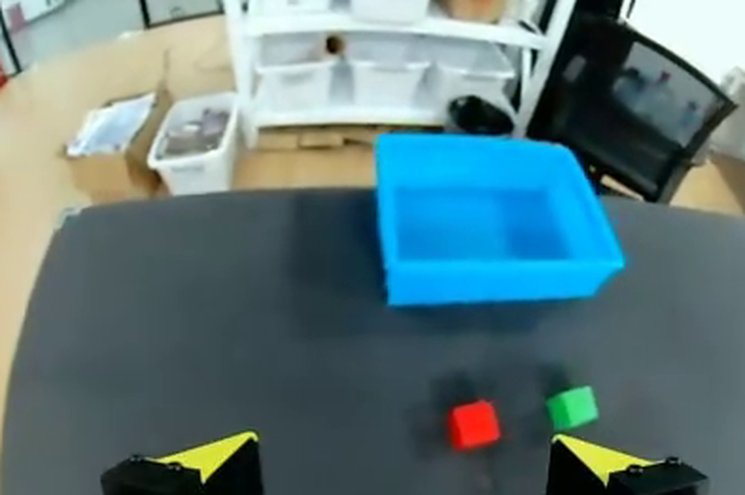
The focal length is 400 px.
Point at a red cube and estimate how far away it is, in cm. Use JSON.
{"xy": [475, 426], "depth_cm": 29.2}
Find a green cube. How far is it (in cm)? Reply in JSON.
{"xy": [571, 405], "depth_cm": 31.0}
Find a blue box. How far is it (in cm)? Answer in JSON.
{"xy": [507, 280], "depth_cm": 34.5}
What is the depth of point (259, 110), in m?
1.37
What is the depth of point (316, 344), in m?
0.34
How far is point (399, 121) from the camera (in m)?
1.46
